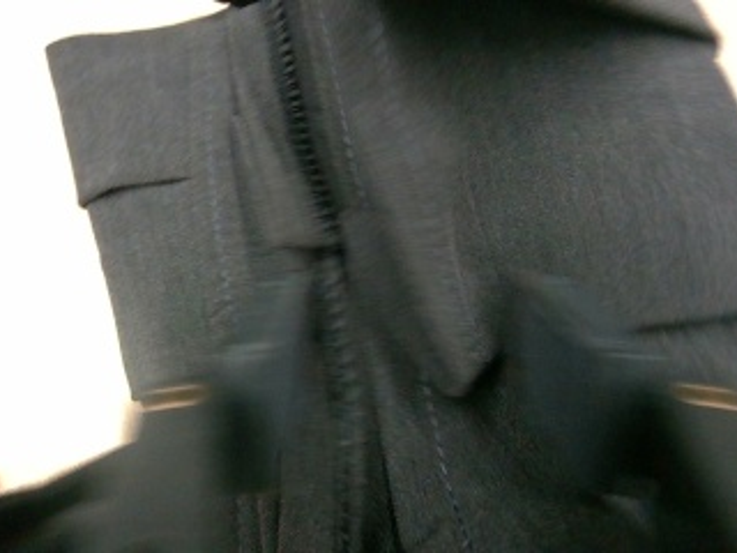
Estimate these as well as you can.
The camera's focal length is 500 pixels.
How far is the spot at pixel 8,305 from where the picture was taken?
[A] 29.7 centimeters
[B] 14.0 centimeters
B
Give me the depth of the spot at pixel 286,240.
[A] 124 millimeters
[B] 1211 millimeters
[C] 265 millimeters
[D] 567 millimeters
A
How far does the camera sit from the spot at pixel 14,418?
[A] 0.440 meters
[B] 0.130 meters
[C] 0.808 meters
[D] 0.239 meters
B
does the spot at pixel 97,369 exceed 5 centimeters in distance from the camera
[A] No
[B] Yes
B
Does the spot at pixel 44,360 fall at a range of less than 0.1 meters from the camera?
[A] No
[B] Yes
A
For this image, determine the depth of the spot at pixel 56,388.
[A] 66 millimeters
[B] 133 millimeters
B
